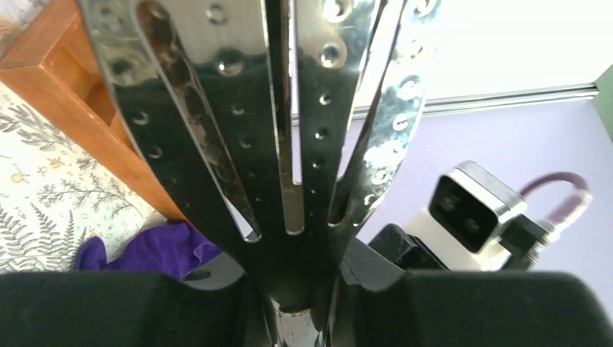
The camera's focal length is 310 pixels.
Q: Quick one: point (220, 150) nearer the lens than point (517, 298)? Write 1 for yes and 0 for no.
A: 0
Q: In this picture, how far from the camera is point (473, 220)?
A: Around 17.8 cm
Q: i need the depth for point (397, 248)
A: Around 19.0 cm
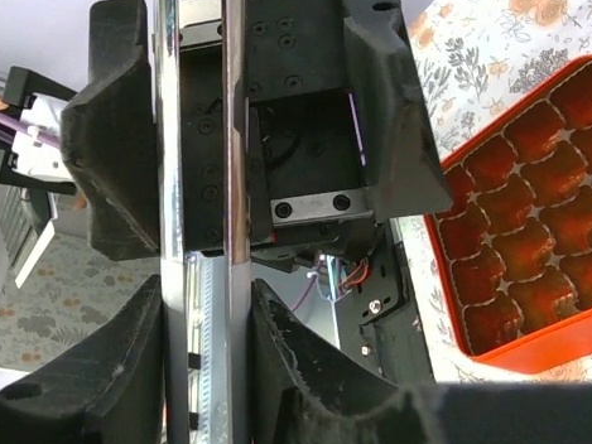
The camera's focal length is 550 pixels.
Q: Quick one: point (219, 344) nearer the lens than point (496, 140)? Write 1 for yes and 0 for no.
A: 1
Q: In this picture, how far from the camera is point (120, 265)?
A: Around 249.8 cm
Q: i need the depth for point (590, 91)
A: Around 43.8 cm
